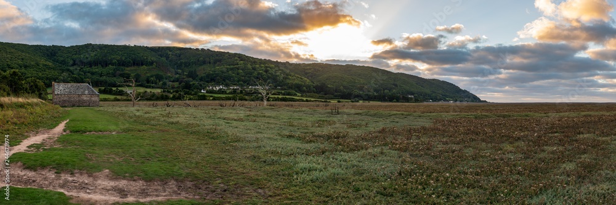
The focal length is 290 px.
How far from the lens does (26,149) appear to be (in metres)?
15.6

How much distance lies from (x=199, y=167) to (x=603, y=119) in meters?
45.0

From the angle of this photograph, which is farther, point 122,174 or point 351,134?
point 351,134

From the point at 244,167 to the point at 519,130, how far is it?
26822 millimetres

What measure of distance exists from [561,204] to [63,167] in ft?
62.5

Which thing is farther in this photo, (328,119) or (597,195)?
(328,119)

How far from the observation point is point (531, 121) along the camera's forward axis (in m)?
35.8

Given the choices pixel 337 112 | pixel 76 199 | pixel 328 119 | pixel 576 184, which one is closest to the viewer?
pixel 76 199

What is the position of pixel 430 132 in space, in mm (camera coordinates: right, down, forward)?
(11630, 2798, 27781)

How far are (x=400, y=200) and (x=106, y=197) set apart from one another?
10.1m

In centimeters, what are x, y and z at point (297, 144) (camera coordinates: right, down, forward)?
(-74, 309, 2133)

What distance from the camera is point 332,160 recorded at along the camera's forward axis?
16.2 meters

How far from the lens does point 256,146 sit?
20.8 meters

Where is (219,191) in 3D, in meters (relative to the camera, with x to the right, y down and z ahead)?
(-3.48, 3.49, 11.55)

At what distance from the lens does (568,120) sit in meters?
34.2

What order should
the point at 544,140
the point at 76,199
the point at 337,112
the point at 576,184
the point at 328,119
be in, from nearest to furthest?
the point at 76,199, the point at 576,184, the point at 544,140, the point at 328,119, the point at 337,112

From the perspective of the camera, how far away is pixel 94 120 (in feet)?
110

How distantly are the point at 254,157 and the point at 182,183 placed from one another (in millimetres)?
5659

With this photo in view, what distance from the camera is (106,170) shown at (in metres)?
13.2

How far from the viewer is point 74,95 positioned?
253 feet

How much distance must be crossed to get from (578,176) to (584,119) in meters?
31.5

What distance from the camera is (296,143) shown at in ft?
72.4

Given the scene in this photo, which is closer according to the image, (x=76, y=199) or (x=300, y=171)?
(x=76, y=199)
